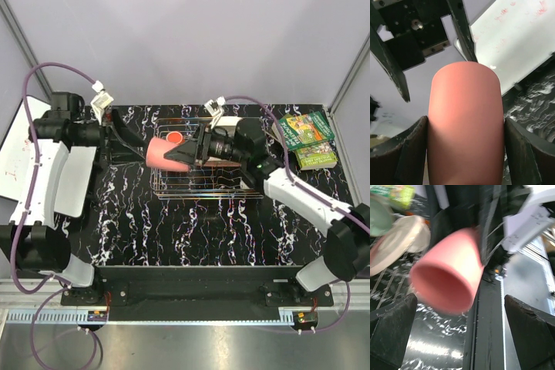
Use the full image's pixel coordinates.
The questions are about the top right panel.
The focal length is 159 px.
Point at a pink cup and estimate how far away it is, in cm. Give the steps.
Position in the image: (464, 89)
Endpoints: (428, 127), (503, 127)
Span in pixels = 503 - 428 = 75 px
Physical span ≈ 6.0 cm
Depth = focal length · physical span / span in pixels = 159 · 6.0 / 75 = 12.7 cm
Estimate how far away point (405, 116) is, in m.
0.843
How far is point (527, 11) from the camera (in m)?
0.521
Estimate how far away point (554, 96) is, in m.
0.445
